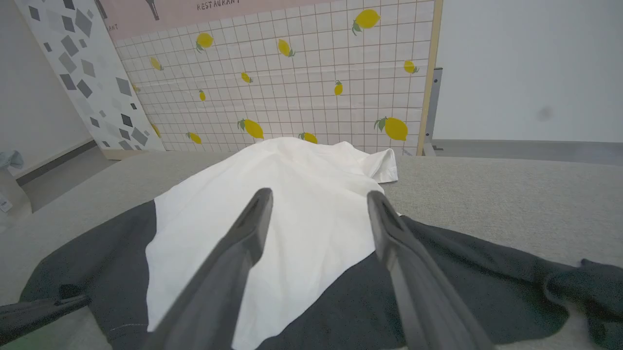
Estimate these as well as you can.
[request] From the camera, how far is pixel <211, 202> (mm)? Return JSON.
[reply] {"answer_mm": 324}
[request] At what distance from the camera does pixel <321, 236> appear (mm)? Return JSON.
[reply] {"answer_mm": 262}
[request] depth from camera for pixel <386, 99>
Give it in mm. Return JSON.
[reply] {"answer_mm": 822}
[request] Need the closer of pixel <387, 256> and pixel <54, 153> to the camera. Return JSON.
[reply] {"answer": "pixel <387, 256>"}
